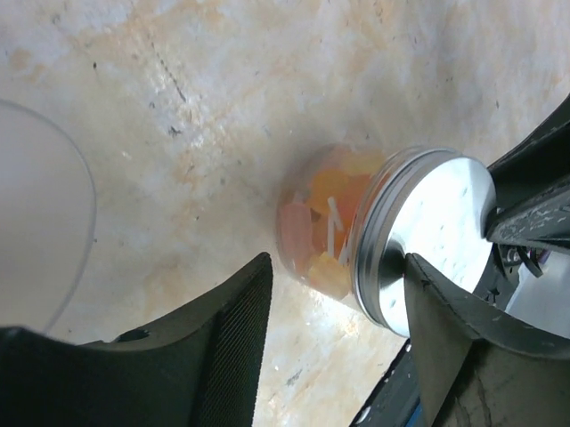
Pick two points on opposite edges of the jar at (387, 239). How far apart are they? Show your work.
True size ≈ 10.4 cm
Edges: (277, 232), (490, 246)
Size in pixels = √((490 − 277)² + (246 − 232)²) = 213 px
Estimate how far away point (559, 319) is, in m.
0.589
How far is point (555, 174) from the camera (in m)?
0.201
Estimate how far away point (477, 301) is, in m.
0.101
